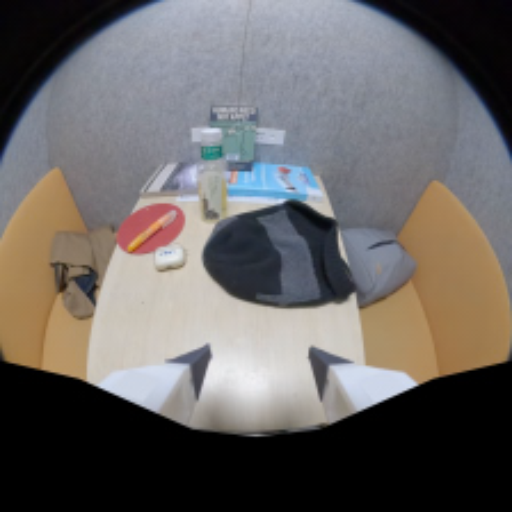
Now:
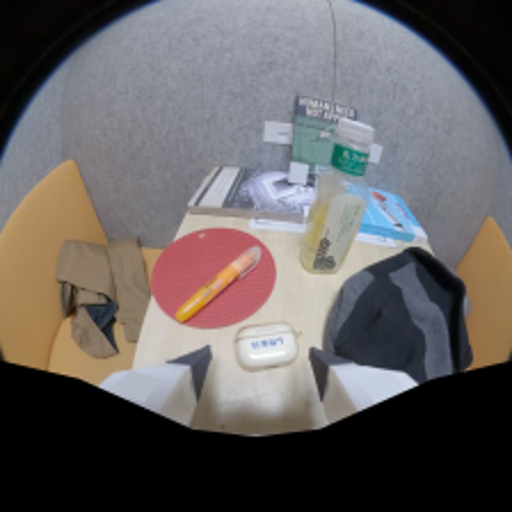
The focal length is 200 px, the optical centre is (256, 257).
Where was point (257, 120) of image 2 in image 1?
[186, 127]
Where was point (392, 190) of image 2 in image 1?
[300, 164]
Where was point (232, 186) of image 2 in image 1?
[169, 176]
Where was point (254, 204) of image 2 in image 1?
[179, 186]
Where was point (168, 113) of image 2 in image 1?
[127, 129]
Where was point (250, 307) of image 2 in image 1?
[166, 241]
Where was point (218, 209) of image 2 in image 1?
[158, 192]
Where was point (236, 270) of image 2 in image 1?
[160, 223]
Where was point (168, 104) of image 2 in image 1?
[126, 122]
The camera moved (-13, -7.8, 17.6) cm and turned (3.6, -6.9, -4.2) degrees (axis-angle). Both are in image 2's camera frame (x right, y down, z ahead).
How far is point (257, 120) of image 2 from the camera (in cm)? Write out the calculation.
Match in image 1: (186, 127)
Lens distortion: too large to triangulate
Depth ≈ 37.5 cm
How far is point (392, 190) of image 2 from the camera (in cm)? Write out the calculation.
Match in image 1: (300, 164)
Lens distortion: too large to triangulate
Depth ≈ 44.0 cm
